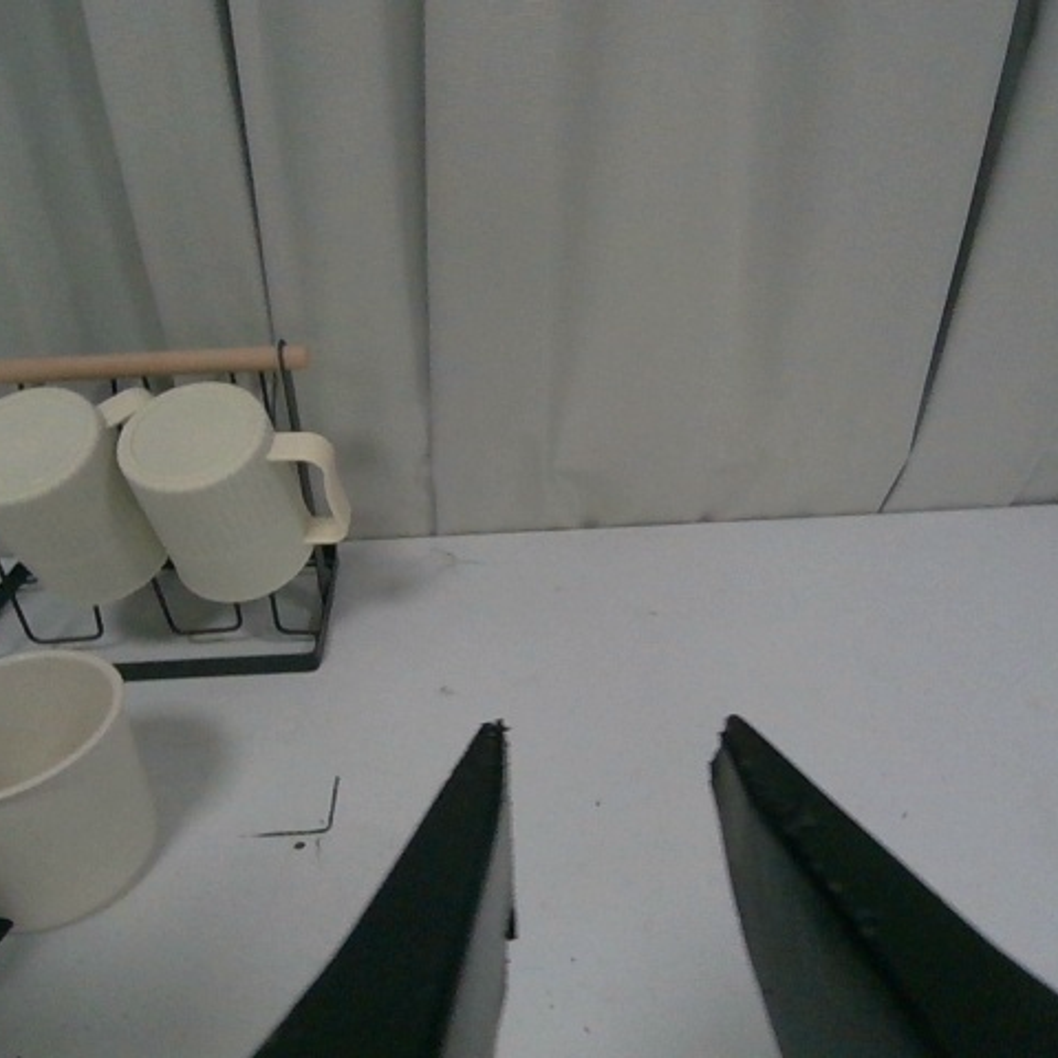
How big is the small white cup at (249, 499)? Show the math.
True span ~ 11.4 cm
Edge pixels: (186, 386), (291, 575)
Span in the image = sqrt((291 - 186)**2 + (575 - 386)**2) = 216 px
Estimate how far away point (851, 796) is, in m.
0.435
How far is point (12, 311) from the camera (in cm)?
52.3
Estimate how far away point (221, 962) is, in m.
0.361
